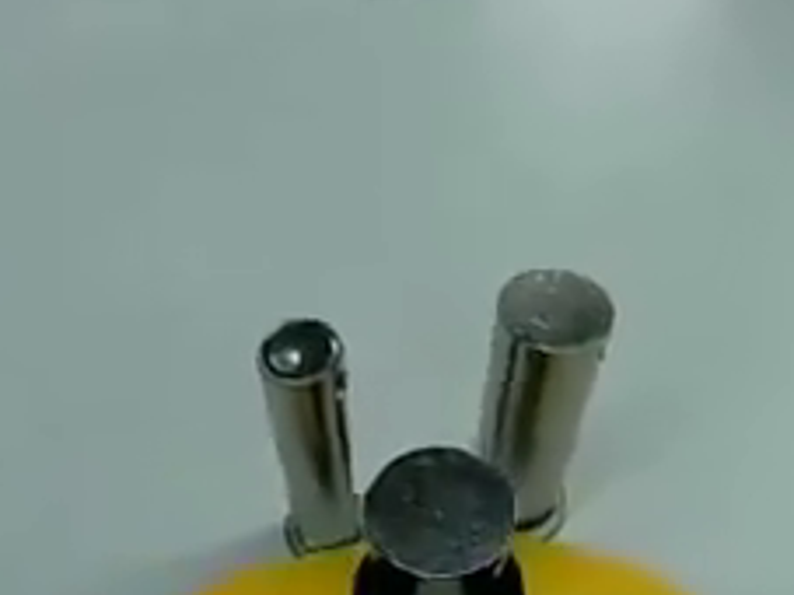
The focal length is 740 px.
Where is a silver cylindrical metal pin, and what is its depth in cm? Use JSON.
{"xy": [557, 316], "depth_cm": 11.7}
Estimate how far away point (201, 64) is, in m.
0.311
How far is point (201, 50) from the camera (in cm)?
32.2
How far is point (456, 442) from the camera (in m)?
0.171
